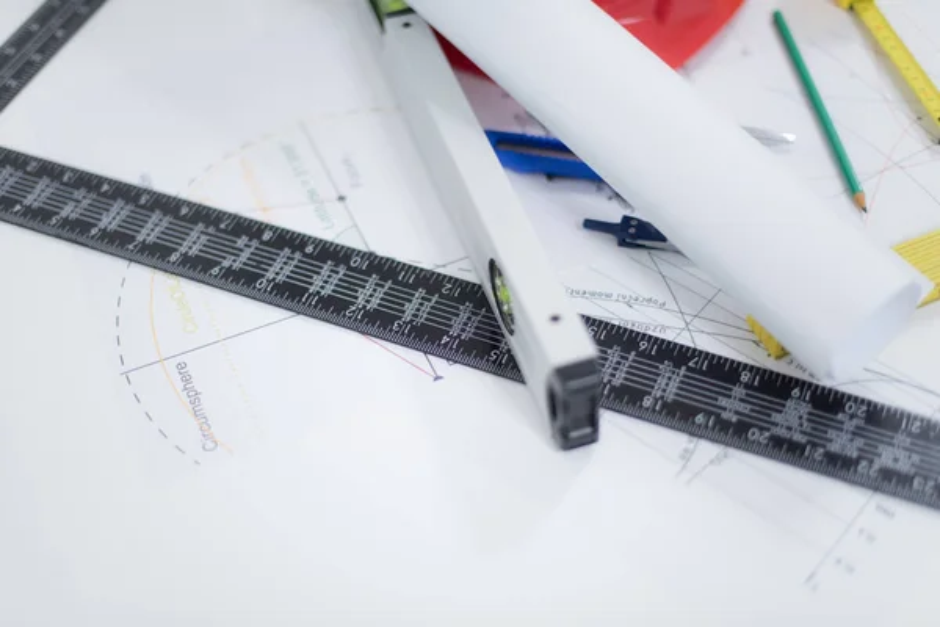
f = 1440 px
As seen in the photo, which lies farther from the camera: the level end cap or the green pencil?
the green pencil
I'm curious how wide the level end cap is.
2.6 centimeters
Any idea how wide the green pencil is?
0.7 centimeters
